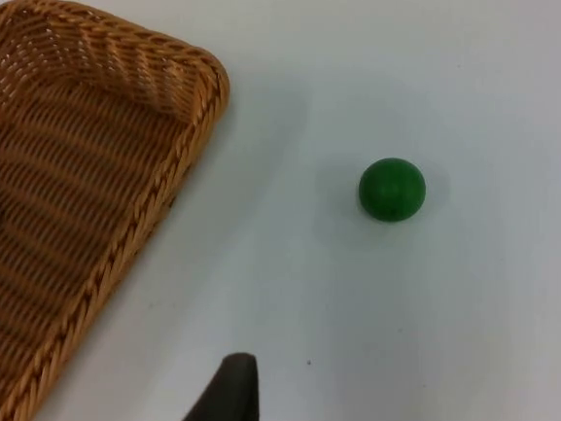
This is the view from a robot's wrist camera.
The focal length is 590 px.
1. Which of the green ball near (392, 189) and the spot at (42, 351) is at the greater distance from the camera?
The green ball near (392, 189)
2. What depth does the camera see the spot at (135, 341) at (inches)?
~15.0 in
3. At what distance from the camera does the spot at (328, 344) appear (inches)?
~14.8 in
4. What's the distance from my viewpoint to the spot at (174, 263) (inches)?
~15.8 in
